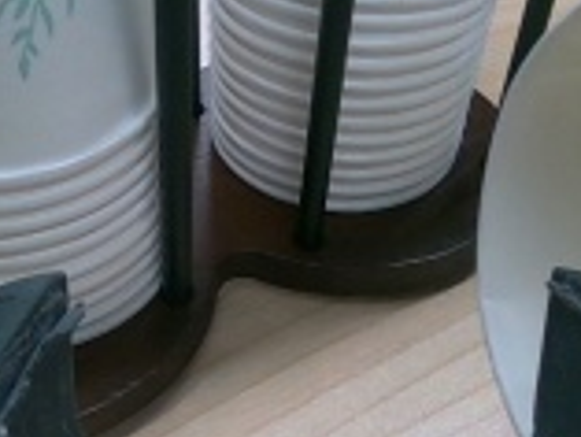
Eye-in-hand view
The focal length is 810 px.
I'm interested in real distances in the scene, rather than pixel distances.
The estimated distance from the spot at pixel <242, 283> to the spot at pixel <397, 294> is 41 mm.
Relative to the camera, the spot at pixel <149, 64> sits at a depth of 153 mm.
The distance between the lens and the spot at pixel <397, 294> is 214 mm.
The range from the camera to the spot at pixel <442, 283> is 219 mm.
